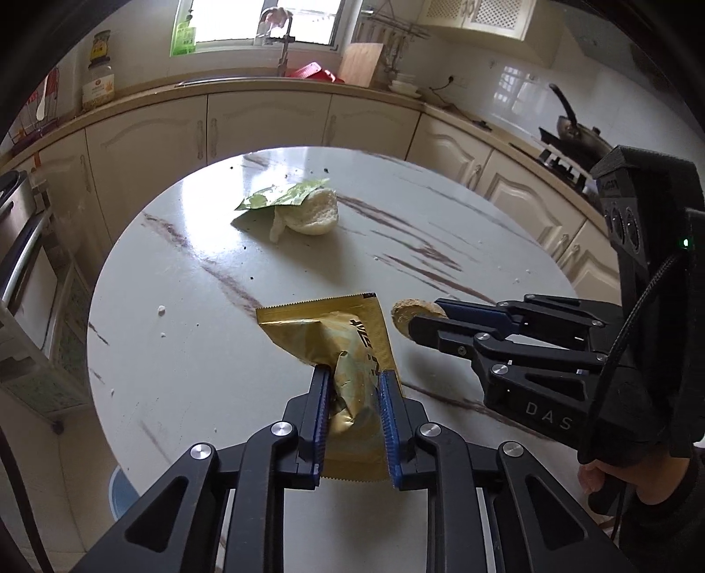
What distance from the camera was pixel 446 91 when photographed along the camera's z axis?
4.376 ft

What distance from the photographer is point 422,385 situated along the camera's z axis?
17.6 centimetres

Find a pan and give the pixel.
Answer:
[573, 132]

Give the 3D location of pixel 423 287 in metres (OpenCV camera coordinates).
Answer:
(0.059, -0.019, 0.238)

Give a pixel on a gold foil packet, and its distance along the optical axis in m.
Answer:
(339, 335), 0.114 m

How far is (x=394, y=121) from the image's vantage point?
36.90 inches

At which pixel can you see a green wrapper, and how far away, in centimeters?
(282, 196), 24.4 centimeters

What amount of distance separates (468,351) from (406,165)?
1.437ft

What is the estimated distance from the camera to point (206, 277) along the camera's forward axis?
0.640 ft

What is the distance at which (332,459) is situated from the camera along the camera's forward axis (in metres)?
0.099

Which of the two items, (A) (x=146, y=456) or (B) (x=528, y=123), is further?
(B) (x=528, y=123)

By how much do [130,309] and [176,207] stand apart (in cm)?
14.4

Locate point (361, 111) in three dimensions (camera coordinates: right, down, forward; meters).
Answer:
(0.025, -0.730, 0.846)

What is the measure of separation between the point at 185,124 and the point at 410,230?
79.3 centimetres

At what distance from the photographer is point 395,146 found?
103.9 centimetres

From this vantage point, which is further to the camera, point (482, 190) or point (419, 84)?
point (419, 84)

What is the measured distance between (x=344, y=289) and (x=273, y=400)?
102mm

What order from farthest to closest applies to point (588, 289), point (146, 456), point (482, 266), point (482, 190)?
point (482, 190) > point (588, 289) > point (482, 266) > point (146, 456)

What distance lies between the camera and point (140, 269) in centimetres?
18.4

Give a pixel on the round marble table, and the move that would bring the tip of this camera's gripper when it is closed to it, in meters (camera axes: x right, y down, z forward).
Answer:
[176,353], offset (-0.114, -0.007, 0.021)

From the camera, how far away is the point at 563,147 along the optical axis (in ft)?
2.021

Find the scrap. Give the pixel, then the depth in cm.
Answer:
(412, 313), 16.0 cm
